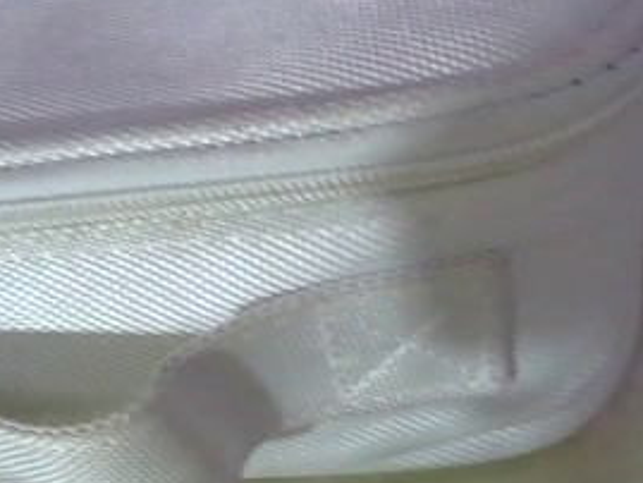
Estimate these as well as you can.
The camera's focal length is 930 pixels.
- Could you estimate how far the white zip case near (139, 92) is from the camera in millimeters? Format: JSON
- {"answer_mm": 146}
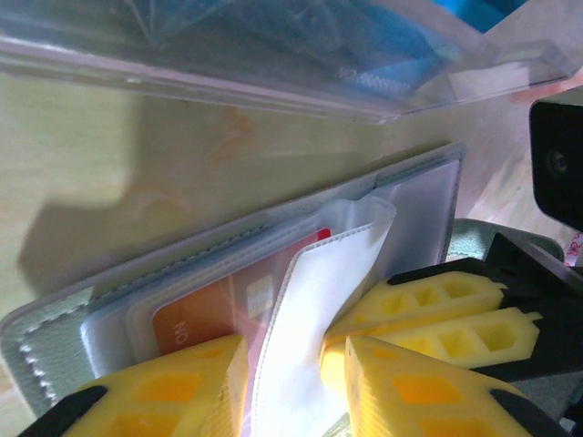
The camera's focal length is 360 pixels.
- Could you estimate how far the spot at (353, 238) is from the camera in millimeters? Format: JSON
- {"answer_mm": 108}
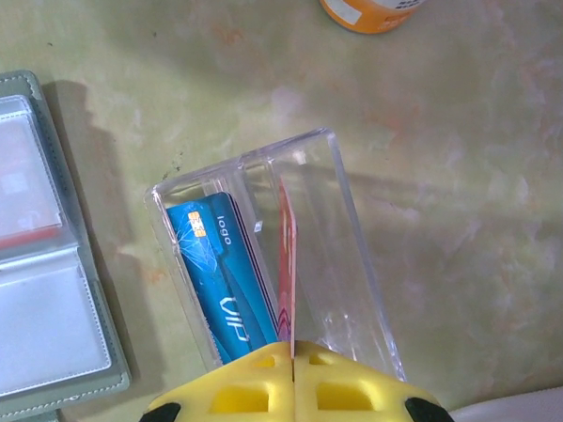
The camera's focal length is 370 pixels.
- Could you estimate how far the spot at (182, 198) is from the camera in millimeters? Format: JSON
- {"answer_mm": 179}
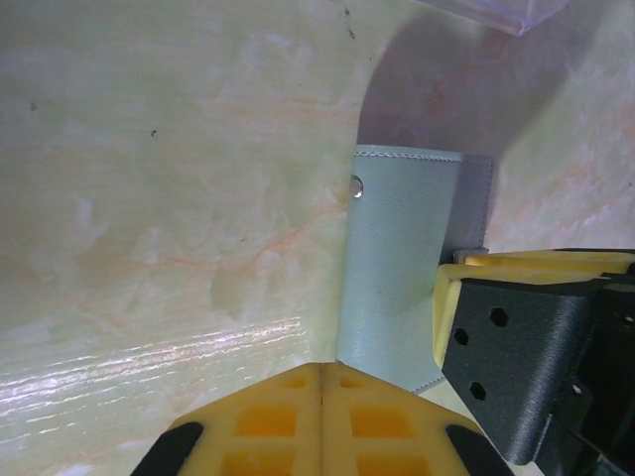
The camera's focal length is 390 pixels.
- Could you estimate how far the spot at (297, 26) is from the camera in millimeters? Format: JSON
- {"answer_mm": 129}
